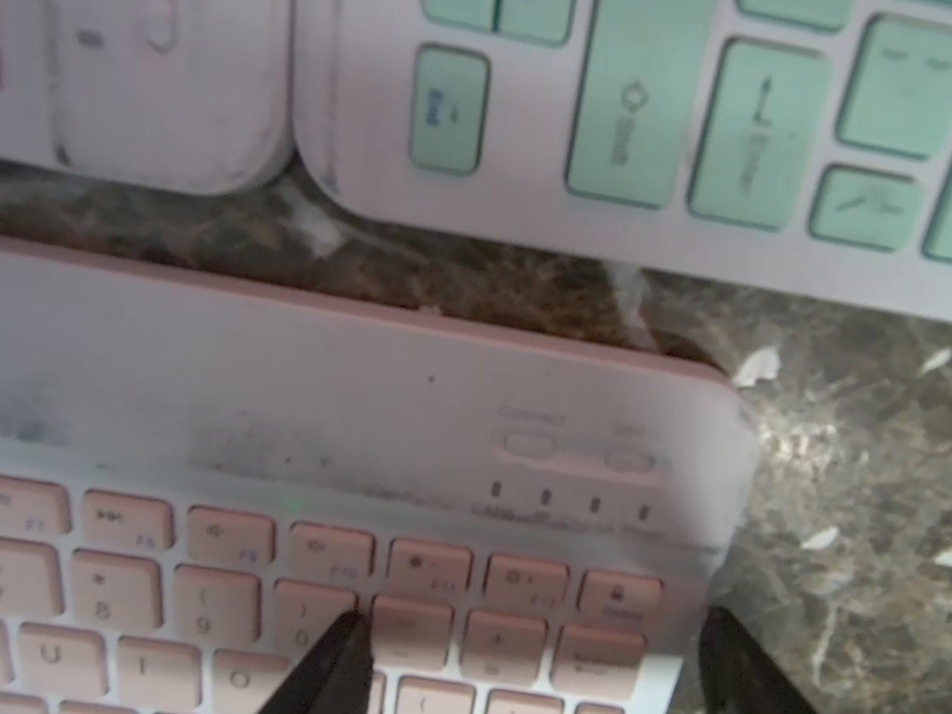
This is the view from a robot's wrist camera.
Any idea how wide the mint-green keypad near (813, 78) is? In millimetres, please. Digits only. 15
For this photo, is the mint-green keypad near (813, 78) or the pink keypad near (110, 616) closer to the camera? mint-green keypad
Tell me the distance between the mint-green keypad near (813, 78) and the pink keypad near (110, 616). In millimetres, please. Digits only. 137
